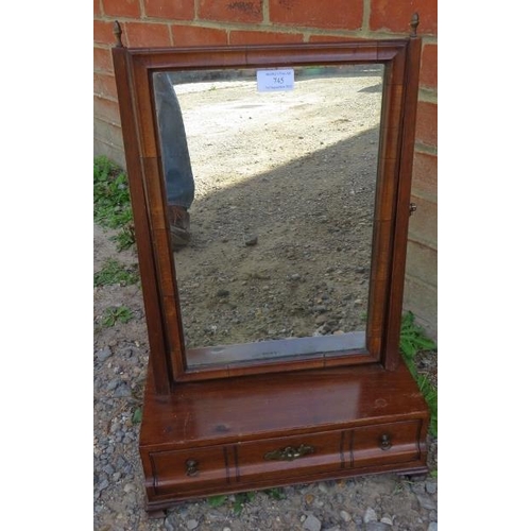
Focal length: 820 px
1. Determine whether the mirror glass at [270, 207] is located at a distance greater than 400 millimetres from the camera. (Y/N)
Y
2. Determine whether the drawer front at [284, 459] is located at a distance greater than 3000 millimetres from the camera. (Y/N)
N
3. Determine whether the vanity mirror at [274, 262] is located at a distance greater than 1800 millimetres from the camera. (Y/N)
N
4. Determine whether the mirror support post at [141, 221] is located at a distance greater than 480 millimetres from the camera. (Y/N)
Y
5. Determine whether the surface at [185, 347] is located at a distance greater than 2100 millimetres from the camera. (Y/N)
N
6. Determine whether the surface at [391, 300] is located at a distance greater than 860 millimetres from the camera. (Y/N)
Y
